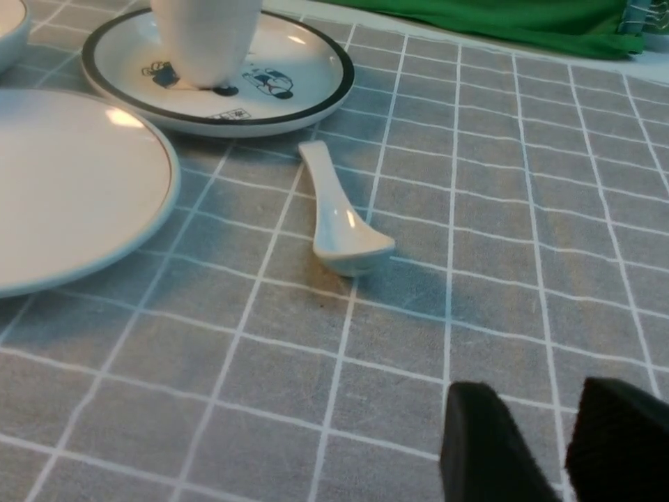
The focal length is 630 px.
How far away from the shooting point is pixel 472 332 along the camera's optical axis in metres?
0.31

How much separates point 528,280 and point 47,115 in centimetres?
29.7

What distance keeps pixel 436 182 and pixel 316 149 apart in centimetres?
8.0

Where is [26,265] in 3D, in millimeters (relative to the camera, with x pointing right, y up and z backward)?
(-144, -7, -291)

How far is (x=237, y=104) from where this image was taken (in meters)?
0.44

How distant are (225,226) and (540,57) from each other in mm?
381

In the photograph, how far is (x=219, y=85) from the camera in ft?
1.47

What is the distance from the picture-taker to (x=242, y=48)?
17.13 inches

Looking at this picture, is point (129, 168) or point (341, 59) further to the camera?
point (341, 59)

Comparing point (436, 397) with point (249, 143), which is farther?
point (249, 143)

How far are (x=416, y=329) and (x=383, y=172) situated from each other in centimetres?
13.5

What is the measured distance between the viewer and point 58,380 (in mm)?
257

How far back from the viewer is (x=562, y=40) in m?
0.60

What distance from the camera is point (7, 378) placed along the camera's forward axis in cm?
25.3

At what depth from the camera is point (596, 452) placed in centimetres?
10.9

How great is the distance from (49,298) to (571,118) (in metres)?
0.40

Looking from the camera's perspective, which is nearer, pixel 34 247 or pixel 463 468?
pixel 463 468

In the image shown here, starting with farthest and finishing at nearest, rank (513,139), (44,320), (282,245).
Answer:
(513,139), (282,245), (44,320)

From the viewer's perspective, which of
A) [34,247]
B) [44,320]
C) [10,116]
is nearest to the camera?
[44,320]

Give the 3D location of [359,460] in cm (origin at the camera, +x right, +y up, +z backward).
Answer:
(1.0, -8.3, -24.9)

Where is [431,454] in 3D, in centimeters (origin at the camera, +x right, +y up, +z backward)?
(3.9, -8.3, -25.8)

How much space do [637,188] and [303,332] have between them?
0.27m

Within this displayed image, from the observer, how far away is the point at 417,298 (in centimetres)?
32.6
